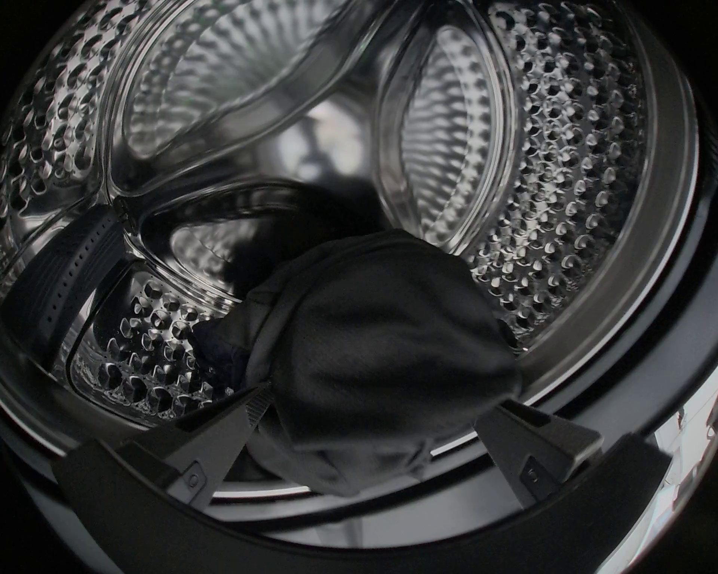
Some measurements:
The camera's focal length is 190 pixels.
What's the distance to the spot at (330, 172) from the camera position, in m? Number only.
0.160
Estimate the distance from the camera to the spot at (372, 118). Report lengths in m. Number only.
0.133
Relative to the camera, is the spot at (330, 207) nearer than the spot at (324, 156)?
No
